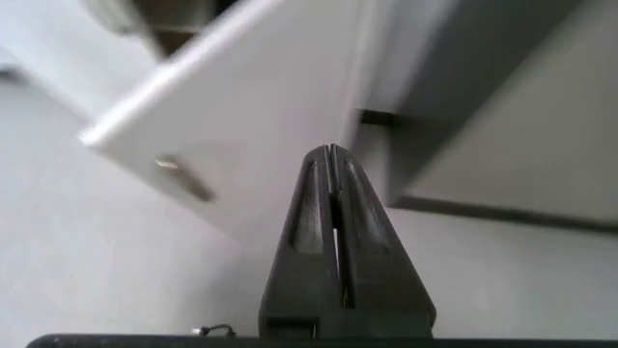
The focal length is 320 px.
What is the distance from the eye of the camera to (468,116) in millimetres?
541

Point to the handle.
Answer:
[183, 174]

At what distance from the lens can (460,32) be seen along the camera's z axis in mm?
595

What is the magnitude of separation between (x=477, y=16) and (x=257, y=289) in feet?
2.873

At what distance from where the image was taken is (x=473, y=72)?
0.538 metres

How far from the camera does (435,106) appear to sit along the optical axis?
0.709m

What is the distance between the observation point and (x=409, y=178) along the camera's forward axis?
84.5 cm

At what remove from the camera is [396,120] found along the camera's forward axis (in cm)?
104.9

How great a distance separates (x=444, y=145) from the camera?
638 mm

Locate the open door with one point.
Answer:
(250,106)

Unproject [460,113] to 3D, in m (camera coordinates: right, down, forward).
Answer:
(0.281, -0.110, 0.576)

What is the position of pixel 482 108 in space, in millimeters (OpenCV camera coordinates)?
(281, -104, 503)

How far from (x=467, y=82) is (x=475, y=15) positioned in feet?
0.367

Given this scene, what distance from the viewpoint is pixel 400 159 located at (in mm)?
964
